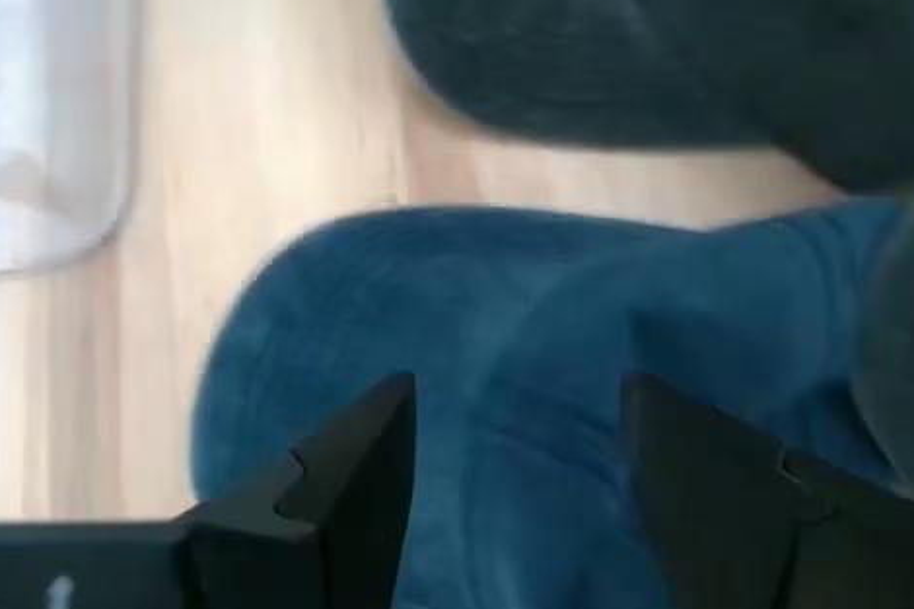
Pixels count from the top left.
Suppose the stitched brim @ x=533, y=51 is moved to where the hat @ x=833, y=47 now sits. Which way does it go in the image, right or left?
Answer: right
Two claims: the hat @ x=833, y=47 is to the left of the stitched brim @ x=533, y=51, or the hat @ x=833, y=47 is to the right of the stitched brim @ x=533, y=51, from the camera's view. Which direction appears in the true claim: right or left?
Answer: right
